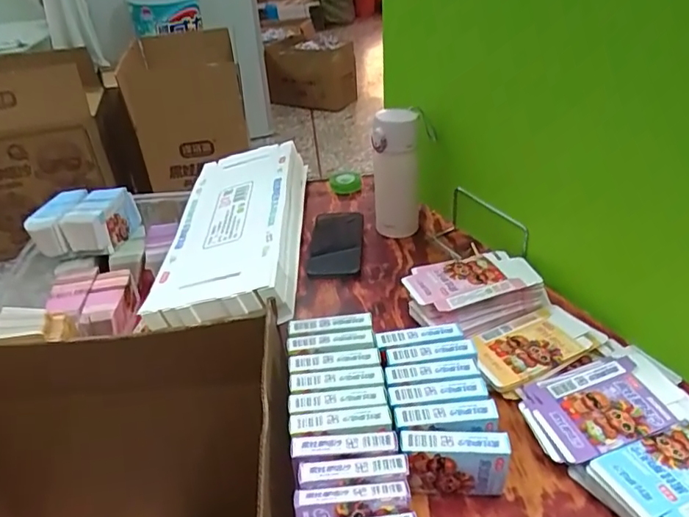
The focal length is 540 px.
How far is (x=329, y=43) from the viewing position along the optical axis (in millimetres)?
2668

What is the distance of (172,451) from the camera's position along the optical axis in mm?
896

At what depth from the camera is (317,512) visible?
1.414 ft

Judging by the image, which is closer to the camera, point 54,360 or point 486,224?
point 54,360

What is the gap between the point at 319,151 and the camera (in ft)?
8.303

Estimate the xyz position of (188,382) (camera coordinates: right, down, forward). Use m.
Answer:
(-0.219, 0.174, 0.764)

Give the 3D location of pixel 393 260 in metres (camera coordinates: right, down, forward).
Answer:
(0.071, 0.003, 0.795)

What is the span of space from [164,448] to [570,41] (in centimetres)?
93.6

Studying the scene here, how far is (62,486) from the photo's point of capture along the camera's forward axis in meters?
0.925

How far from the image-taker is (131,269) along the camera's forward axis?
0.996m

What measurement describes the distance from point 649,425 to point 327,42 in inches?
97.11

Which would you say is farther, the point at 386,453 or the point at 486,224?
the point at 486,224

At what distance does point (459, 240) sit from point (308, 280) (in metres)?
0.242

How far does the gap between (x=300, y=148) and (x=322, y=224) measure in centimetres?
174.9

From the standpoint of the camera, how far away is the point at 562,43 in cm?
87.9

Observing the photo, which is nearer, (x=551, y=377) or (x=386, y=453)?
(x=386, y=453)

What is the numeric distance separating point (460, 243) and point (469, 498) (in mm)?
415

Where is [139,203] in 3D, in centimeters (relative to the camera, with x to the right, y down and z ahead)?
(-40.9, -10.9, 108.4)

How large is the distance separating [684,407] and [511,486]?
193mm

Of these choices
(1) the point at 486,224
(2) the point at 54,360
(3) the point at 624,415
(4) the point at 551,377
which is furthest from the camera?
(1) the point at 486,224

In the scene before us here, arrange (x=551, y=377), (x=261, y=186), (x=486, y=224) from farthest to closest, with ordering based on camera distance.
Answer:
(x=261, y=186) → (x=486, y=224) → (x=551, y=377)

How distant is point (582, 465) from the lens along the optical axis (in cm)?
49.8

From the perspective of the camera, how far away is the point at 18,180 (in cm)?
197.8
